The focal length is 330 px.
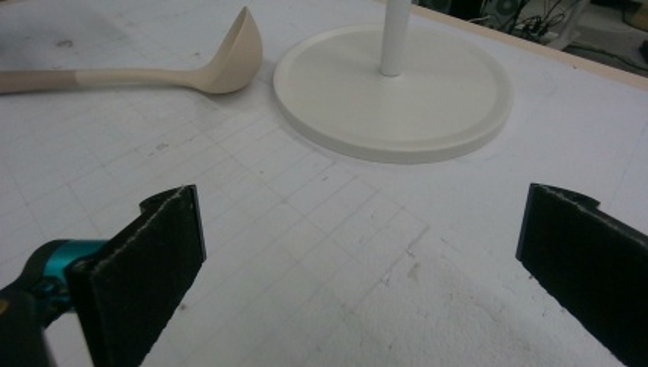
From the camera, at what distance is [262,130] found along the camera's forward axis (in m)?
0.26

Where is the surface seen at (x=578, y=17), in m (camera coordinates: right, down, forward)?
(1.232, -0.800, 1.594)

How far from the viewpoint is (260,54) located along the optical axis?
279mm

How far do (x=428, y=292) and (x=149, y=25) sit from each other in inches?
16.88

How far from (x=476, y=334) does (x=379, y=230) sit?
0.228 ft

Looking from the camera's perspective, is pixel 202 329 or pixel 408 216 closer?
pixel 202 329

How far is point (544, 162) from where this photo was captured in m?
0.23

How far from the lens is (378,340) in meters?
0.15

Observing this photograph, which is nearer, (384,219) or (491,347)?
(491,347)

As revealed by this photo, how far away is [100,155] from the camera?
24.2 cm

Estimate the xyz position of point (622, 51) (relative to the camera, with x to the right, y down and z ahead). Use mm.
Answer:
(1456, -642, 1609)

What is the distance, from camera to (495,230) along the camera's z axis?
19.1 centimetres

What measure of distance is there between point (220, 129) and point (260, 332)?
16.1 centimetres

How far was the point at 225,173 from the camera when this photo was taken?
226mm

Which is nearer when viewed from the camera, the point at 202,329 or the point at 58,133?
the point at 202,329

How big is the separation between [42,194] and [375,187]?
0.22 metres

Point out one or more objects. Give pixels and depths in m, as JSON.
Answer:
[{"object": "spoon", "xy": [153, 72], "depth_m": 0.302}]

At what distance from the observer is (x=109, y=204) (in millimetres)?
209
